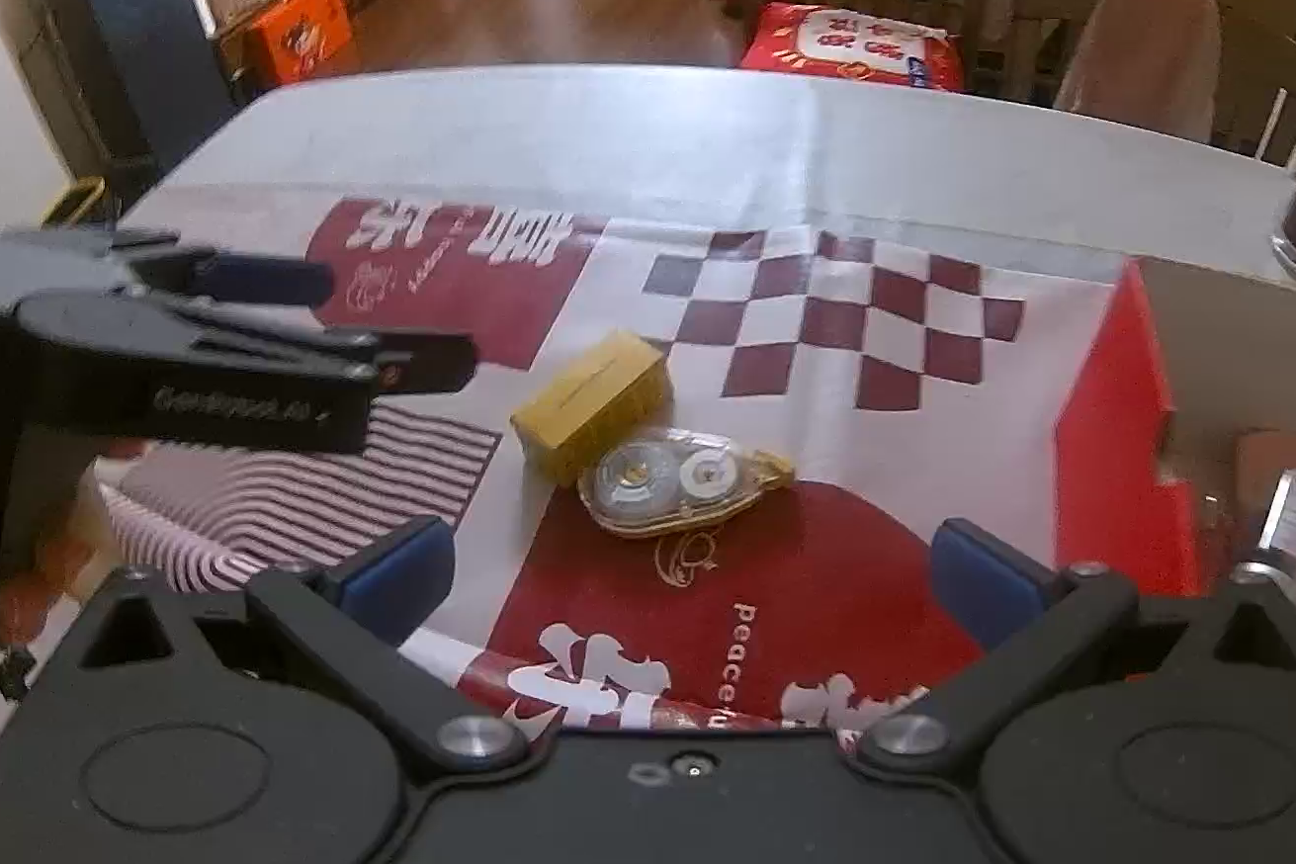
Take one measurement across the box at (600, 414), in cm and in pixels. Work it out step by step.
Actual size ~ 4.0 cm
Edges: (567, 367), (620, 441)
Apparent size = sqrt((620 - 567)**2 + (441 - 367)**2) = 91 px
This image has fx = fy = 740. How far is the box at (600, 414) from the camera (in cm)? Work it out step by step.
Distance = focal length * actual size / apparent size = 740 * 4.0 / 91 = 32.5 cm
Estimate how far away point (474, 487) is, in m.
0.320
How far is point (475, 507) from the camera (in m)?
0.314
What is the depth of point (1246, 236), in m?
0.418
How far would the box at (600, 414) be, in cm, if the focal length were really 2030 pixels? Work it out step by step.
Distance = focal length * actual size / apparent size = 2030 * 4.0 / 91 = 89.2 cm
